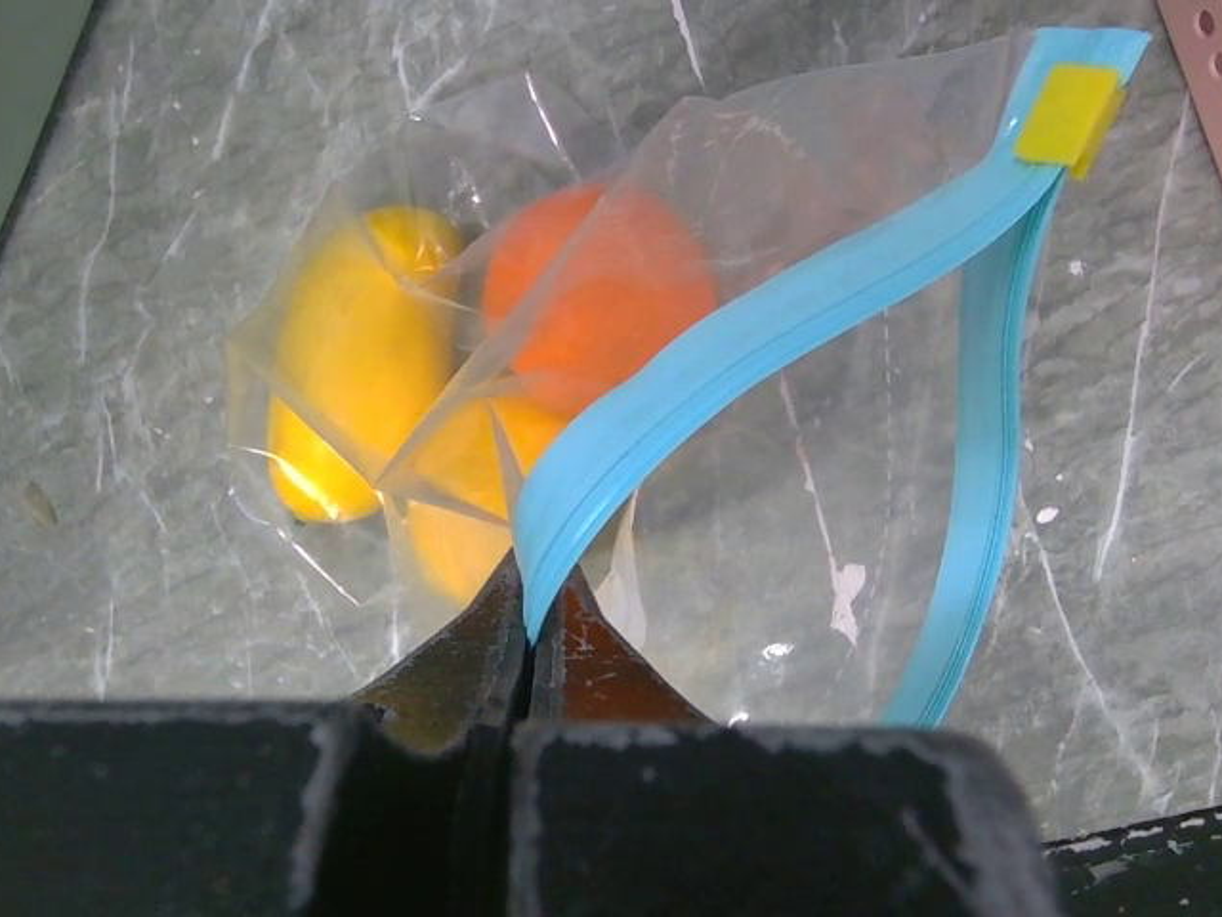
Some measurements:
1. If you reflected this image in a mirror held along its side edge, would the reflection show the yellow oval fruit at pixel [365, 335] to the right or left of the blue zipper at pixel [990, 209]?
Right
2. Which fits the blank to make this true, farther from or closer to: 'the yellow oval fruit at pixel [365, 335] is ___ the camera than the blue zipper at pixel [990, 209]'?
Farther from
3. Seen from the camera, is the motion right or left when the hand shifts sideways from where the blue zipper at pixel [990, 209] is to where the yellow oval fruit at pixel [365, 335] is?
Left
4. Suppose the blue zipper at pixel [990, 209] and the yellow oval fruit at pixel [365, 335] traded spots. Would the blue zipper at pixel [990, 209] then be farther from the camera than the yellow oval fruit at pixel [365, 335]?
Yes
